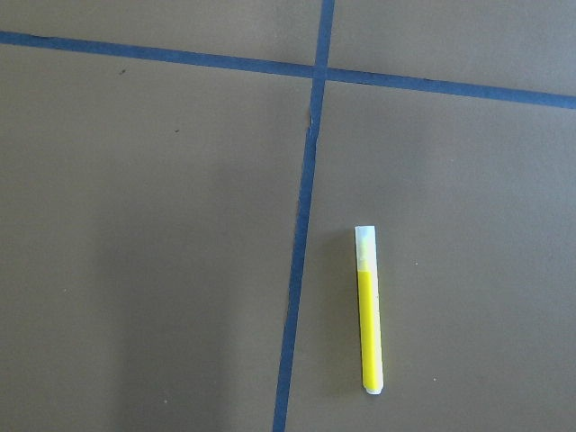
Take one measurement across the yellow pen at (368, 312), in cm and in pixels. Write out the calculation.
True size ≈ 13.5 cm
Endpoints: (364, 226), (373, 394)
Apparent size = √((373 - 364)² + (394 - 226)²) = 168 px
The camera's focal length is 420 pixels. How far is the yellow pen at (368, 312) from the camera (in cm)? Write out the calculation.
Depth = focal length × true size / apparent size = 420 × 13.5 / 168 = 33.8 cm
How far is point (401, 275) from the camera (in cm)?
33.9
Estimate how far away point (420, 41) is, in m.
0.34
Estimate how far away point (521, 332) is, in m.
0.34
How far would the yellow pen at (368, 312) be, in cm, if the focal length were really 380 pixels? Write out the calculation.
Depth = focal length × true size / apparent size = 380 × 13.5 / 168 = 30.5 cm
